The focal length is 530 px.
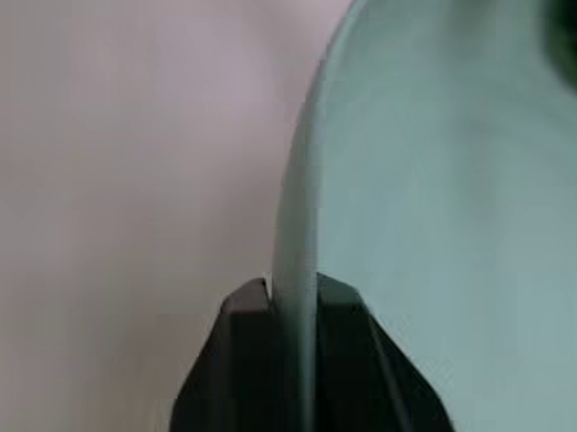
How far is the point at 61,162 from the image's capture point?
18.1cm

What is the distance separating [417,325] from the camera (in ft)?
0.410

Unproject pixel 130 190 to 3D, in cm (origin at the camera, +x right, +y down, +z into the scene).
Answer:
(-6.0, -1.0, 19.7)

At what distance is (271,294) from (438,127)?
0.247ft

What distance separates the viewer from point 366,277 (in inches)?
4.54

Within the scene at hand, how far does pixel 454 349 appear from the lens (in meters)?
0.132

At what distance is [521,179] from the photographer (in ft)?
0.505

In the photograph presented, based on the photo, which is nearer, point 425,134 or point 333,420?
point 333,420

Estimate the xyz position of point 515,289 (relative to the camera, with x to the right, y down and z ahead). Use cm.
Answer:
(6.2, 2.1, 14.9)

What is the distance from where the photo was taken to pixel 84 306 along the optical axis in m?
0.165

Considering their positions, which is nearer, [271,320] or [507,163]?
[271,320]

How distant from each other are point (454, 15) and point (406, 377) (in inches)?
3.57

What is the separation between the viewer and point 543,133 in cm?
15.5

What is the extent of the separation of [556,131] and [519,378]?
0.070 metres

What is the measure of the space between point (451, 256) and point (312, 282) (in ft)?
0.243

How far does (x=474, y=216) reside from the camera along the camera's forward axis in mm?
144

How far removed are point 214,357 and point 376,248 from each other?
0.059 metres

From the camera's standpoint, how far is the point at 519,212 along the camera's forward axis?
154 millimetres

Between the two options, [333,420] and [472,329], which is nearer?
[333,420]

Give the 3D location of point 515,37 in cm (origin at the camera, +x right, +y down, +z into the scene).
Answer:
(5.7, -4.5, 14.2)

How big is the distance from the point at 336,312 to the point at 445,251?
0.070m
